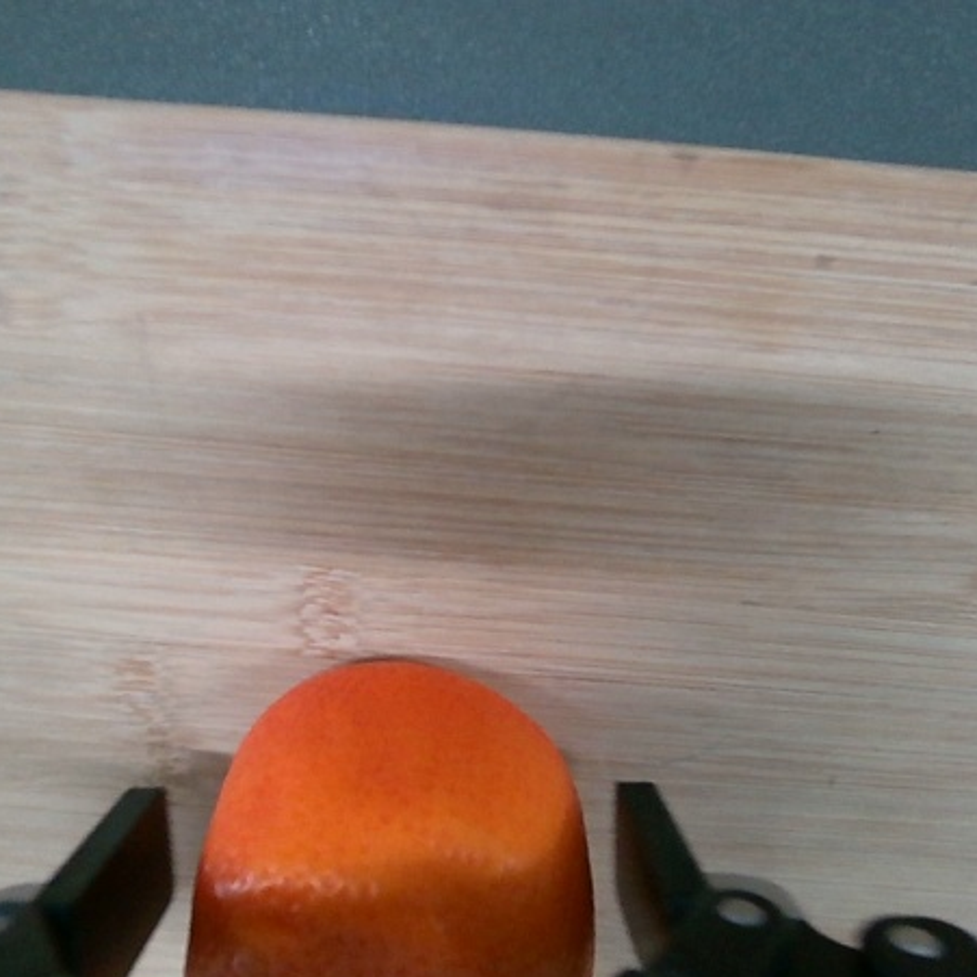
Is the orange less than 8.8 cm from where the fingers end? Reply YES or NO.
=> YES
